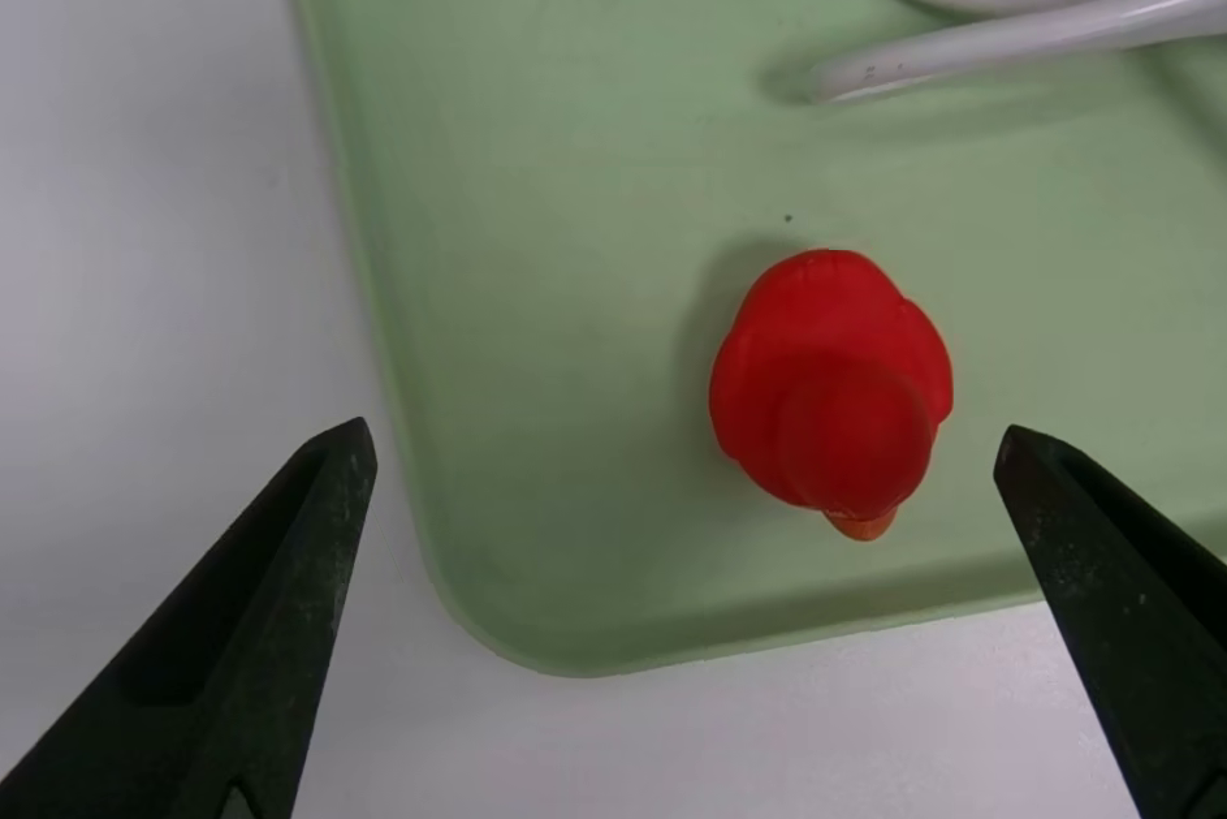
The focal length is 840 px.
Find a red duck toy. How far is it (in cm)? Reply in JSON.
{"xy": [829, 389], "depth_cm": 14.4}
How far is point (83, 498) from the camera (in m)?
0.19
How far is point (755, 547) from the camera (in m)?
0.18
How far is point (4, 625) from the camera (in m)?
0.20
